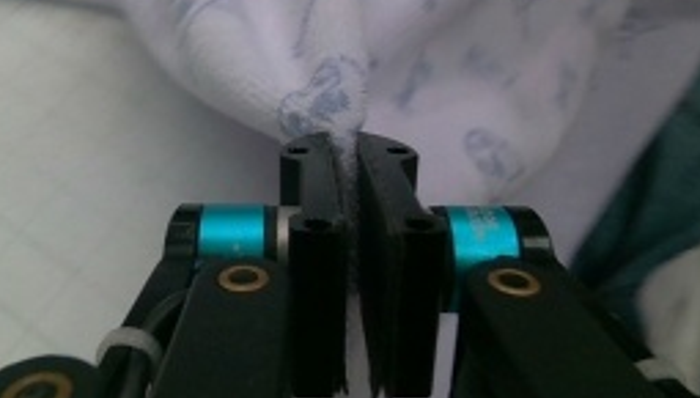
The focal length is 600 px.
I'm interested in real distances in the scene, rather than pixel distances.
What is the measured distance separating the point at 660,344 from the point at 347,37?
211 mm

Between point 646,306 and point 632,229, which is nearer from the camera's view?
point 646,306

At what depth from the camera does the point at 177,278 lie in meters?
0.078

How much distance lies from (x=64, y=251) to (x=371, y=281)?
119 millimetres

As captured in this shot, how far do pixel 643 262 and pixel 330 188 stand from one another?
278 millimetres

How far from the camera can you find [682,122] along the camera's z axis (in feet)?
1.095

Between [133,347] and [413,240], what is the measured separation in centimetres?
3.8

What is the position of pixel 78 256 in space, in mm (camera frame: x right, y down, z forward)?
(-81, 17, 170)

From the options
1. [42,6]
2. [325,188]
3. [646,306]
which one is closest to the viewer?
[325,188]

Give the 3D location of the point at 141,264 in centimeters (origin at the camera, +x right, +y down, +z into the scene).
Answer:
(-6.2, 1.9, 17.1)

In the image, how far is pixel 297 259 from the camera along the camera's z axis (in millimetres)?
81

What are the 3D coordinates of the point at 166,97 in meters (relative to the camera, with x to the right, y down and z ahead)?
(-0.065, -0.036, 0.201)

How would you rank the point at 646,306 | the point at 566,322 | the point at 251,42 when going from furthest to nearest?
the point at 646,306
the point at 251,42
the point at 566,322

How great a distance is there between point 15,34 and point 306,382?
7.62 inches

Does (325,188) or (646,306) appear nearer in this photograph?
(325,188)

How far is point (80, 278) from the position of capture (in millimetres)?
167

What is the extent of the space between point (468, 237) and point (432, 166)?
0.242 ft

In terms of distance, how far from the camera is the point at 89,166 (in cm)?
18.5

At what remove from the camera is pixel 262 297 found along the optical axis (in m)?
0.068

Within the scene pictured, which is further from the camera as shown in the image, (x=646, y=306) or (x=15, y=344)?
(x=646, y=306)

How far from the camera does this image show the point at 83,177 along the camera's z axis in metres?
0.183

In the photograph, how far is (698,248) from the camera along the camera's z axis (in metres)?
0.285

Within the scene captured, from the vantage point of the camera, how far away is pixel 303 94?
126 mm
